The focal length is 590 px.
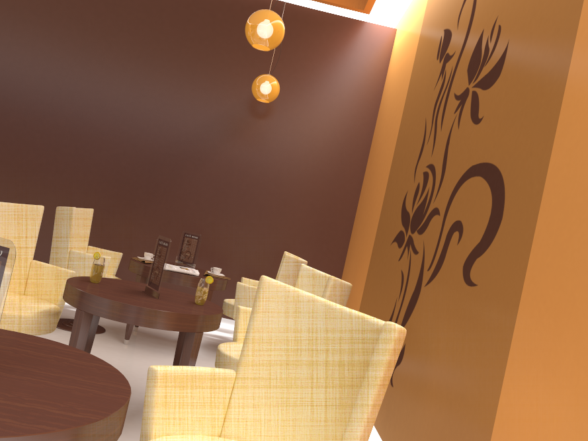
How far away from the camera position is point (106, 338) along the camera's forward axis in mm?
4867

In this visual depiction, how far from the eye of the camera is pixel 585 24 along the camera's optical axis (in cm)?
212

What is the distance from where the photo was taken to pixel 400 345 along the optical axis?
1553mm

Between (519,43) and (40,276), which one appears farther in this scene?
(40,276)

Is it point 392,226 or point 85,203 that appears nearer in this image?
point 392,226

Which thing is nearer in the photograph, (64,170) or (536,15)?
(536,15)

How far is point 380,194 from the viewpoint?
5.47 meters

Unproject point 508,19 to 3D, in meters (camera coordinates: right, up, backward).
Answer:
(1.08, 1.01, -2.96)

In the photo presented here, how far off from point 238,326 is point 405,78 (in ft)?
10.2

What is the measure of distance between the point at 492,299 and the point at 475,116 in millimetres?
1162

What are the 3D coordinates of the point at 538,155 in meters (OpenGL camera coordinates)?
(0.94, 0.25, -2.27)

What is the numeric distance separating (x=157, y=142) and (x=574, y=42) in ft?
16.7

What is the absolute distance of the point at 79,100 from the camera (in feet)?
20.8

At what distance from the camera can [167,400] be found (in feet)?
6.17

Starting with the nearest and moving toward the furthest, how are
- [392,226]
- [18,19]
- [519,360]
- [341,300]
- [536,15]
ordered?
[519,360], [536,15], [341,300], [392,226], [18,19]

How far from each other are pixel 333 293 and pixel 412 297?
2.23 ft

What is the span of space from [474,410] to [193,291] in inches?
184

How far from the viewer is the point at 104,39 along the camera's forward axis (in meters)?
6.39

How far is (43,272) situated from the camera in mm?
3586

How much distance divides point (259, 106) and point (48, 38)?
2.38 metres

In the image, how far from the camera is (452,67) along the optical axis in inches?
153

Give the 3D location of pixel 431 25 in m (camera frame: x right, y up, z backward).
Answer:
(1.14, 1.62, -4.88)

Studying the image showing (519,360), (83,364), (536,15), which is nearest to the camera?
(83,364)
